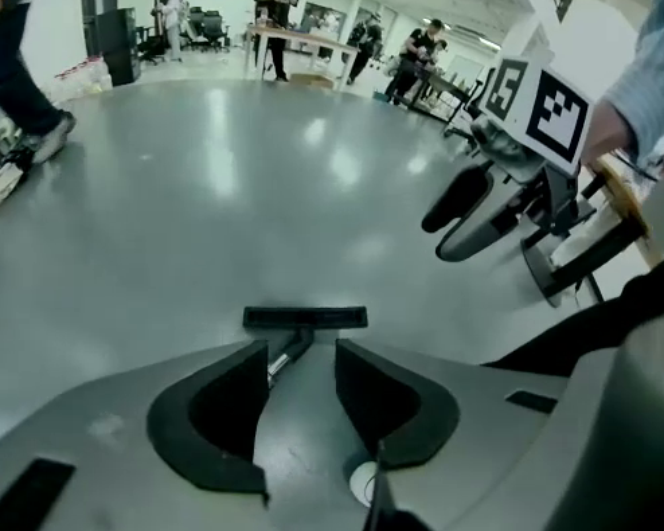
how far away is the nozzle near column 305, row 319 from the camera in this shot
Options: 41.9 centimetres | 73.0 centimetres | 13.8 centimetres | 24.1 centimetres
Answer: 41.9 centimetres
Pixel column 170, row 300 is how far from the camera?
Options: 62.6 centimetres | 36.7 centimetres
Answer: 36.7 centimetres
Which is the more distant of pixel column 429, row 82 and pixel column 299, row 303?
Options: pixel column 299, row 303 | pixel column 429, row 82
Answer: pixel column 429, row 82
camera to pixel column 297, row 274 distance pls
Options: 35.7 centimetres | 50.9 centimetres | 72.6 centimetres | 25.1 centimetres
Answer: 50.9 centimetres
